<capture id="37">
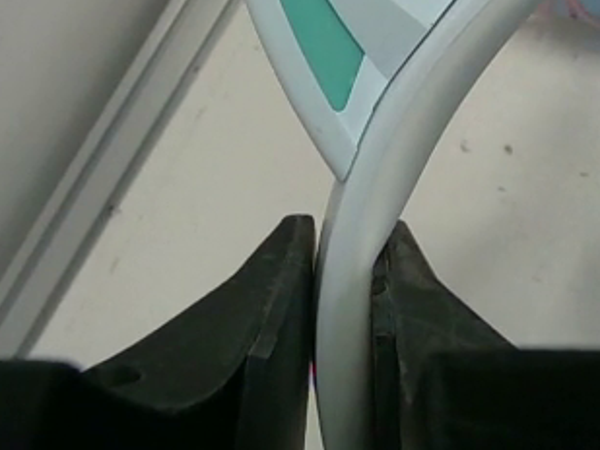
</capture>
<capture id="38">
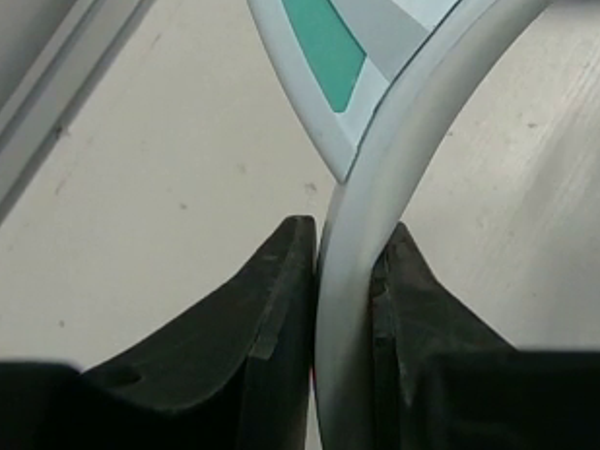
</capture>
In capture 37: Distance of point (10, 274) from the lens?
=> about 558 mm
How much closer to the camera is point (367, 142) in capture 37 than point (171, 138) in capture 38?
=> 382 mm
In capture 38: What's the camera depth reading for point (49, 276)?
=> about 508 mm
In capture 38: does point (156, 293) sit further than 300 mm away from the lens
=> yes
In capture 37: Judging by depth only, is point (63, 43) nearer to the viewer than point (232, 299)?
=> no
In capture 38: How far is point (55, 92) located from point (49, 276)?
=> about 128 mm
